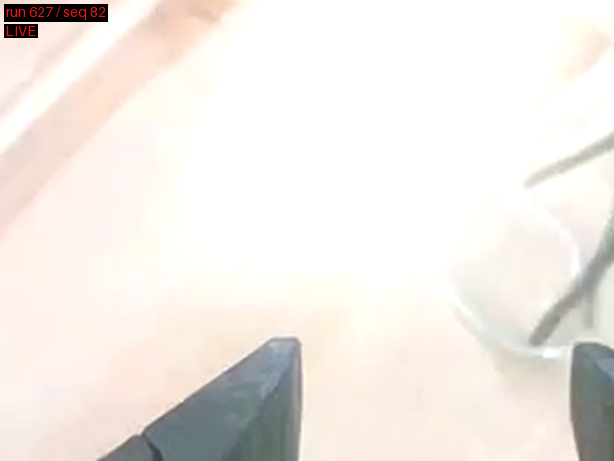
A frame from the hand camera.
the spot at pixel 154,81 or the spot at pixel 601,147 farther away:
the spot at pixel 601,147
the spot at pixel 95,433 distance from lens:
16.6 cm
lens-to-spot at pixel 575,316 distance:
19.9 cm
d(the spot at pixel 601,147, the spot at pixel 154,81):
14.7 cm
